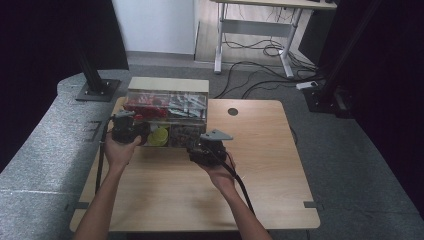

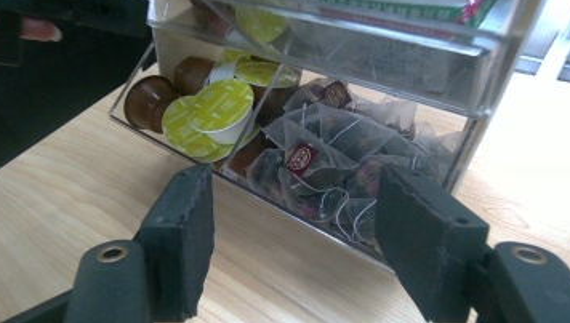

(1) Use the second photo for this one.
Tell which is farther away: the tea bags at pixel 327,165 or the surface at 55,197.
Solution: For the tea bags at pixel 327,165 versus the surface at 55,197, the deeper object is the surface at 55,197.
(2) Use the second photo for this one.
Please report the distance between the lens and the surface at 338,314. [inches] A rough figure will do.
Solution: The scene depth at the surface at 338,314 is 9 in.
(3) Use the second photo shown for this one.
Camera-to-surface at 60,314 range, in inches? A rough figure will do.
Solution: The surface at 60,314 has a depth from the camera of 2 in.
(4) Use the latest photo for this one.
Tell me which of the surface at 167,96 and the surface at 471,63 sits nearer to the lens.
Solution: Comparing how far the surface at 167,96 and the surface at 471,63 are from the camera, the nearer is the surface at 471,63.
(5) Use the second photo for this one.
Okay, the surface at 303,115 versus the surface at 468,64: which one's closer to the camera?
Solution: Between the surface at 303,115 and the surface at 468,64, the one closer to the camera is the surface at 468,64.
